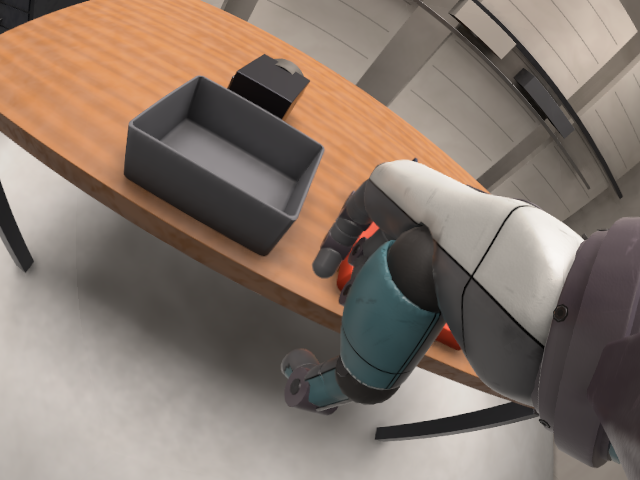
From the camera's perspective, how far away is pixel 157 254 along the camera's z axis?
44.62 inches

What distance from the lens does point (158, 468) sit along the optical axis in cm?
72.2

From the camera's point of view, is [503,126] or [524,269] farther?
[503,126]

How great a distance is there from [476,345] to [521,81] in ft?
8.394

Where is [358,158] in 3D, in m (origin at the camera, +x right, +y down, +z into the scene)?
(0.090, -0.190, 0.705)

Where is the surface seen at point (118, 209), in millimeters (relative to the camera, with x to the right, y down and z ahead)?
(-286, -43, 377)

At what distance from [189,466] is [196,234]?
899mm

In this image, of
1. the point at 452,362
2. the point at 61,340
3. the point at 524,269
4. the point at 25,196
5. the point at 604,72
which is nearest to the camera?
the point at 524,269

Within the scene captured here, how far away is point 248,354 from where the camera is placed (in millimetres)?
1124

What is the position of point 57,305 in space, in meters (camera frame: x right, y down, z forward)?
(-0.928, 0.232, 0.806)

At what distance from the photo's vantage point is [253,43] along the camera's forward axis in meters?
0.790

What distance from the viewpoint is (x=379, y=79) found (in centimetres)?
257.5

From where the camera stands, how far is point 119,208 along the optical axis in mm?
375

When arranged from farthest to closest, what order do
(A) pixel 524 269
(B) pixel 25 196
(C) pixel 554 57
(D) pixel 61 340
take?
(C) pixel 554 57
(B) pixel 25 196
(D) pixel 61 340
(A) pixel 524 269

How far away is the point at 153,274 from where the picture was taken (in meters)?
1.083

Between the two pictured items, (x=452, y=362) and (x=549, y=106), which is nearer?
(x=452, y=362)

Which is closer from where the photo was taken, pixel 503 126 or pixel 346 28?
pixel 346 28

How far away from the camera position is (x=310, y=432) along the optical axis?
41.90 inches

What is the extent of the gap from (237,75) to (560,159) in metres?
3.022

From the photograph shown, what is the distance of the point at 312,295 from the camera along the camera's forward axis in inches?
17.10

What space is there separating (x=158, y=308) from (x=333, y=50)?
217.7 centimetres

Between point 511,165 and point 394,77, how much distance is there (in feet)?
5.131

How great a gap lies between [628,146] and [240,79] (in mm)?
3480
